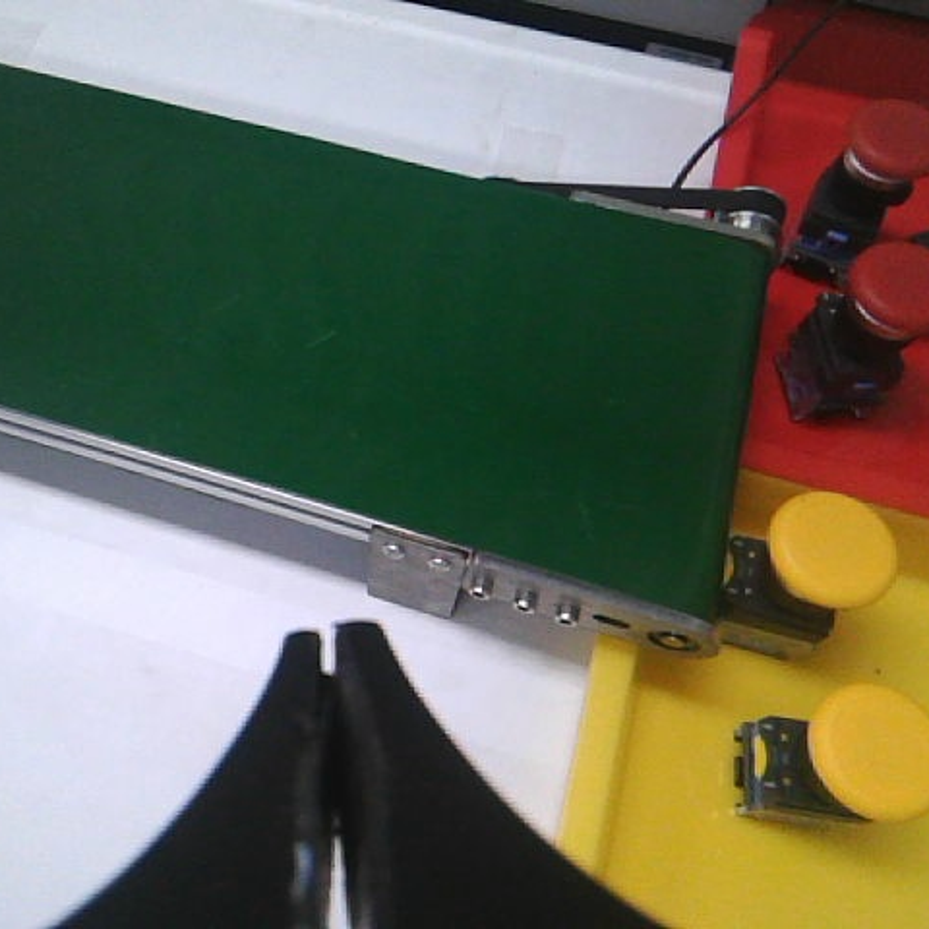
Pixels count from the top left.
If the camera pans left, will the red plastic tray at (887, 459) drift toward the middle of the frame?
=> No.
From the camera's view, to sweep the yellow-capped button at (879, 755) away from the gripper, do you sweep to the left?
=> No.
